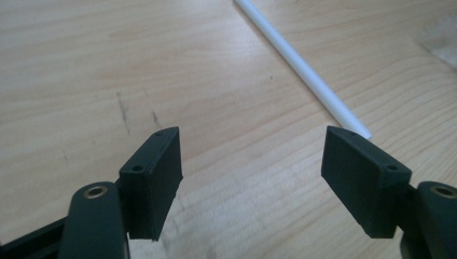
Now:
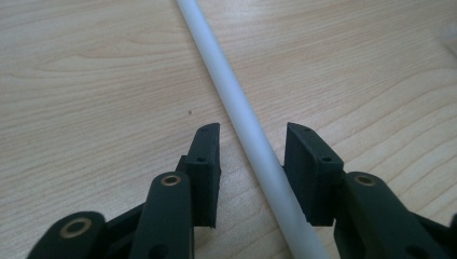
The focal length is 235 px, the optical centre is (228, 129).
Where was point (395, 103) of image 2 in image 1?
[391, 74]
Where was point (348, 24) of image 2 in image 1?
[356, 32]
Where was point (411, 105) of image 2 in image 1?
[401, 75]
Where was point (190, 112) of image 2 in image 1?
[271, 77]
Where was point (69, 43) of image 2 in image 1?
[188, 43]
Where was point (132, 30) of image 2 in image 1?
[223, 36]
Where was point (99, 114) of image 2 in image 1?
[217, 79]
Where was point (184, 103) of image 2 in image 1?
[265, 73]
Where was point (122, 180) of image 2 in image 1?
[240, 110]
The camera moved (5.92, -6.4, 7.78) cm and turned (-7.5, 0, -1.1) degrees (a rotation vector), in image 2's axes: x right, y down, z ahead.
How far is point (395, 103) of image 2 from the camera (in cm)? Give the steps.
Same point in image 1: (391, 74)
Lens distortion: small
Corrected for the turn = (391, 74) rotated by (7.5, 0, 1.1) degrees = (399, 44)
Parallax in y = 44 - 103 = -59 px
Pixels from centre = 44 - 129 = -85 px
Depth = (focal length * move down - pixels from centre * move ahead) / parallax = (235 * (-6.4) - (-85) * 7.78) / (-59) = (-1504 - (-661.3)) / (-59) = -842.7 / (-59) = 14.3 cm
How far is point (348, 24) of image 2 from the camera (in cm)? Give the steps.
Same point in image 1: (356, 32)
Lens distortion: small
Corrected for the turn = (356, 32) rotated by (7.5, 0, 1.1) degrees = (367, -4)
Parallax in y = -4 - 24 = -28 px
Pixels from centre = -4 - 129 = -133 px
Depth = (focal length * move down - pixels from centre * move ahead) / parallax = (235 * (-6.4) - (-133) * 7.78) / (-28) = (-1504 - (-1034.74)) / (-28) = -469.26 / (-28) = 16.8 cm
